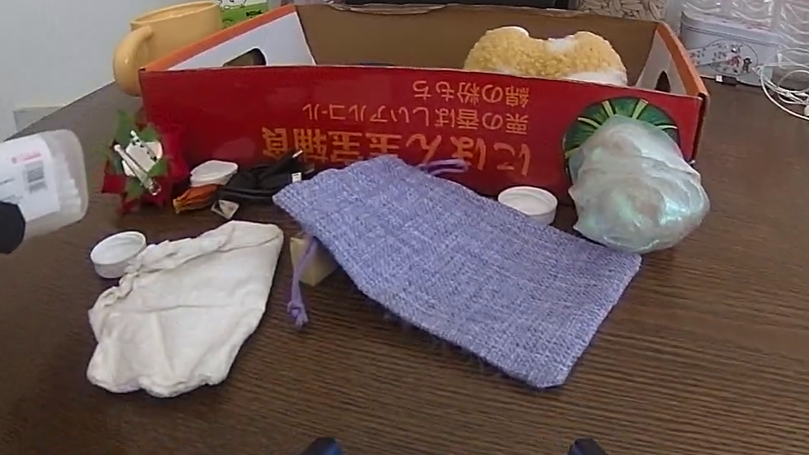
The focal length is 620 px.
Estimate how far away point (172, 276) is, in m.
0.250
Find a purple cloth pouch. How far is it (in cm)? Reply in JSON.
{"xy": [522, 293], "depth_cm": 25.1}
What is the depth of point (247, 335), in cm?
22.8
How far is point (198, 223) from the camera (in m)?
0.306
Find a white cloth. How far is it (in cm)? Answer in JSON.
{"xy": [173, 327], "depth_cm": 22.4}
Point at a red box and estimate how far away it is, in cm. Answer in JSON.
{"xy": [338, 84], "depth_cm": 30.2}
